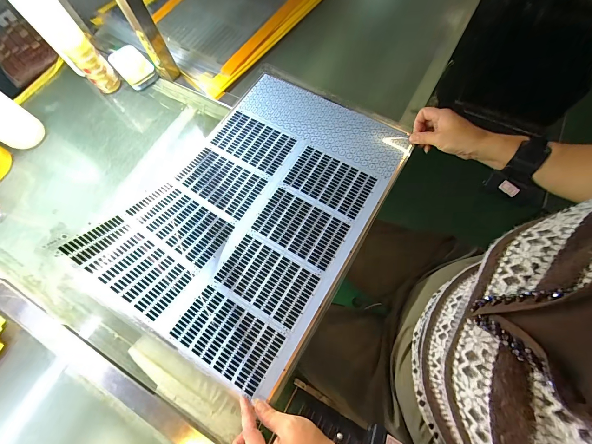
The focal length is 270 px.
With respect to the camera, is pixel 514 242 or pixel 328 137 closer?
pixel 514 242

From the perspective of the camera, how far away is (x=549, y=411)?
6.79 inches

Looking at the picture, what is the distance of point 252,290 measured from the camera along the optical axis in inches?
16.62

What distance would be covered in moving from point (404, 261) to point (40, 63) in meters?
1.344

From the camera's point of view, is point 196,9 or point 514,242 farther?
point 196,9

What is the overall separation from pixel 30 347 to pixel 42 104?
1.602ft

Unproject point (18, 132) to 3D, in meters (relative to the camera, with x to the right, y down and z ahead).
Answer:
(-0.515, -0.166, 0.498)

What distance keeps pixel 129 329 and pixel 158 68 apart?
1.638 feet

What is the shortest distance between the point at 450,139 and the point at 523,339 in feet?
1.141

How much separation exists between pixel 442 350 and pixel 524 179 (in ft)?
0.950

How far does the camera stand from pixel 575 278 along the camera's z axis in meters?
0.197

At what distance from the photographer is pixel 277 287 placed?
1.385ft

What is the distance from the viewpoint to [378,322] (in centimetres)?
52.4

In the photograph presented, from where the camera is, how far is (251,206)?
0.473 m

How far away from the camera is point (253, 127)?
0.532 meters

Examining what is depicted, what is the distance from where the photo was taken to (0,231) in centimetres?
49.0

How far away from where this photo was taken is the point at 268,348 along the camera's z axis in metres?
0.393

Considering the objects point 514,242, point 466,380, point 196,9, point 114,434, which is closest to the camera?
point 466,380

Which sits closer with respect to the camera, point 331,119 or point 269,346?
point 269,346

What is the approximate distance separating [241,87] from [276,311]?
458 mm

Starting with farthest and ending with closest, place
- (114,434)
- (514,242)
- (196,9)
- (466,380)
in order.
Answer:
(196,9) → (114,434) → (514,242) → (466,380)

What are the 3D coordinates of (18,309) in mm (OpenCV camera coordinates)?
(-441, 138, 426)

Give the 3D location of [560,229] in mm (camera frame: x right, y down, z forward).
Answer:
(222, 6, 225)
